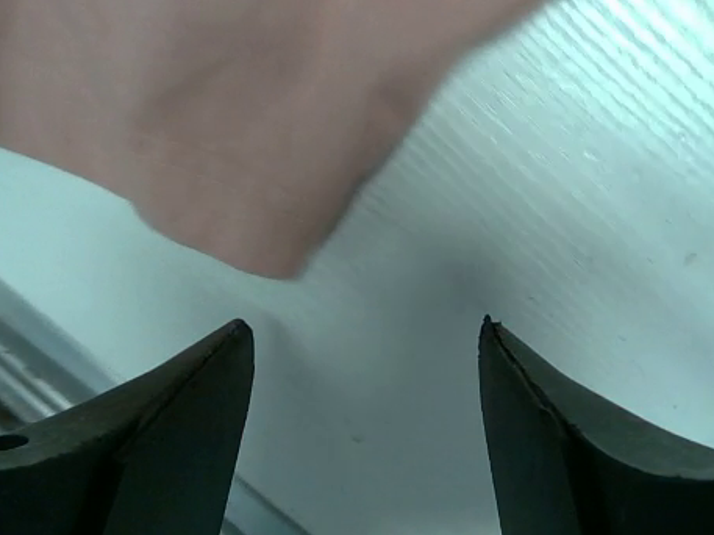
<question>Which one is more distant from the lens: the spot at (144, 238) or the spot at (535, 244)?</question>
<answer>spot at (144, 238)</answer>
<question>Is it more than 6 cm from the camera to the spot at (452, 85)? Answer yes or no.</question>
<answer>Yes.</answer>
<question>How far away from the viewer does the spot at (66, 125) sit (centimeters)? Roughly is fine.</question>
<answer>17</answer>
<question>What is the true 3D distance from the spot at (144, 238) to the spot at (589, 186) (centimeters)? Roughly is fine.</question>
<answer>12</answer>
<question>How far does the camera sit from the spot at (589, 186) (centimeters)? Roughly is fine.</question>
<answer>15</answer>
<question>how far the spot at (535, 244) from the spot at (66, 125)
Use centimeters. Roughly is fine.</question>
<answer>13</answer>
<question>How far away does the spot at (197, 60) sit from the point where this was shot (centimeters)? Roughly is fine.</question>
<answer>16</answer>
